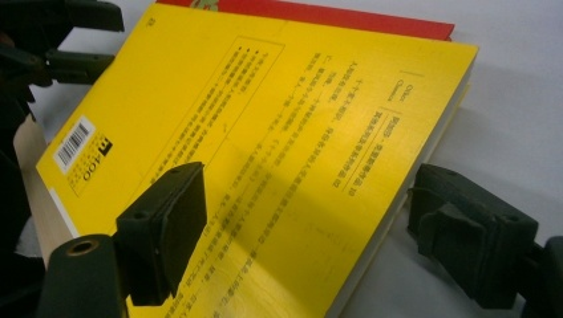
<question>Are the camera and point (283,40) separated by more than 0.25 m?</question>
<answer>No</answer>
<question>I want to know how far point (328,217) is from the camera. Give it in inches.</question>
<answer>Approximately 3.9 in</answer>
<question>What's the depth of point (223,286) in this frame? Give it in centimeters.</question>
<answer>Approximately 11.1 cm</answer>
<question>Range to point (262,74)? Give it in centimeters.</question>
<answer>Approximately 13.4 cm</answer>
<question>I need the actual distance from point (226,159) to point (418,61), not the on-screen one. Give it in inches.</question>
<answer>Approximately 3.4 in</answer>
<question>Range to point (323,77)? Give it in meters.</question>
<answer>Approximately 0.102 m</answer>
